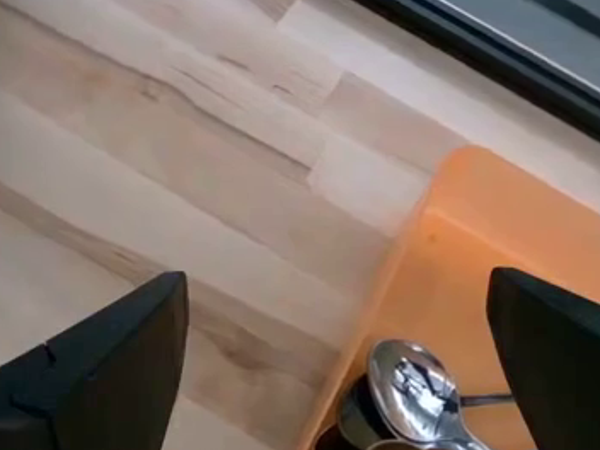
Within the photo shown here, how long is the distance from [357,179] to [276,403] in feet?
0.446

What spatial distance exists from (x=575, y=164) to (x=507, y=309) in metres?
0.306

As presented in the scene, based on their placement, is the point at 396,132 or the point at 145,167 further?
the point at 396,132

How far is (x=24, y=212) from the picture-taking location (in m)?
0.296

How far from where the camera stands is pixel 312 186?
1.079 feet

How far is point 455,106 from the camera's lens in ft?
1.196

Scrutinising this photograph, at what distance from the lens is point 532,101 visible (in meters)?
0.374

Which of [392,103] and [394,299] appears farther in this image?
[392,103]

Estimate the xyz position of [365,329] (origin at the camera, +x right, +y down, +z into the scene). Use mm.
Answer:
(36, 57, 305)

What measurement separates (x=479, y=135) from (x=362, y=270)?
12.5 cm

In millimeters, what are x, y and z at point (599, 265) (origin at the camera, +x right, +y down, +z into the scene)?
(185, 25, 342)

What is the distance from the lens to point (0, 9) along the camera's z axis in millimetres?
331

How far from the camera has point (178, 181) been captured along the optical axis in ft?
1.037

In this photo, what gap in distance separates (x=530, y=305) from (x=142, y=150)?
0.873ft

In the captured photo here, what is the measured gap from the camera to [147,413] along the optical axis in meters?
0.084

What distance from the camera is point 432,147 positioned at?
0.351 m

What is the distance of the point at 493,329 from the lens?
4.26 inches

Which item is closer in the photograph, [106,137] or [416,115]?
[106,137]

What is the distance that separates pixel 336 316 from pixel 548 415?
0.722 feet

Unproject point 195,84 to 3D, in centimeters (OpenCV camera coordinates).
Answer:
(-6.4, -8.6, 33.7)

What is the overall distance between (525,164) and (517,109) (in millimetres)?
40
